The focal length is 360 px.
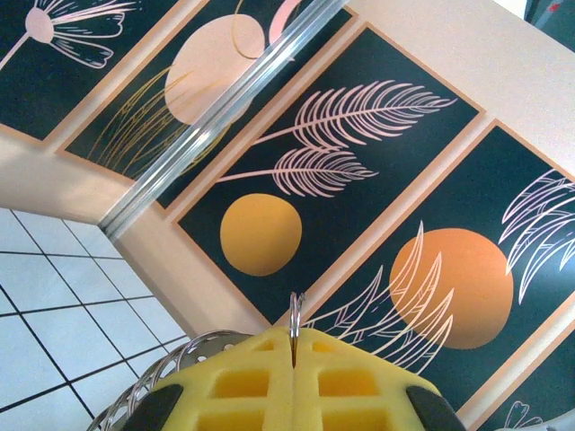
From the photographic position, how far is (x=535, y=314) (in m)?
0.654

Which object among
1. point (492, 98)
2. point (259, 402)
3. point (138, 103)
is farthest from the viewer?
point (492, 98)

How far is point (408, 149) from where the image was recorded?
73.4cm

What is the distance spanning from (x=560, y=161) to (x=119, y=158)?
2.810 feet

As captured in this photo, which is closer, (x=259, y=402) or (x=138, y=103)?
(x=259, y=402)

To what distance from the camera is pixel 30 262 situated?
0.482 metres

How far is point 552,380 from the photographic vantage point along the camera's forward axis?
2.085 ft

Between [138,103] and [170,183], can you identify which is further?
[170,183]

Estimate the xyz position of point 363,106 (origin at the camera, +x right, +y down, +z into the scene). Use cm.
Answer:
(16.7, -23.9, 76.3)

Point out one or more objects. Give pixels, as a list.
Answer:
- keyring (295, 311)

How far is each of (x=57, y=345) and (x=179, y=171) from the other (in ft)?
1.544

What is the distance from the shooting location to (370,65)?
773mm

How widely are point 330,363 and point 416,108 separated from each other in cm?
76.7

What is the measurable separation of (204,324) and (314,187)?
374 mm

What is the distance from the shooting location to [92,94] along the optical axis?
54.1 cm

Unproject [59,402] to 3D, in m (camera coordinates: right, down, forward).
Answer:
(-0.225, 0.185, 0.351)

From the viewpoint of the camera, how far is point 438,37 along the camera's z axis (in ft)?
2.481

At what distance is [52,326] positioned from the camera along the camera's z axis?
16.59 inches
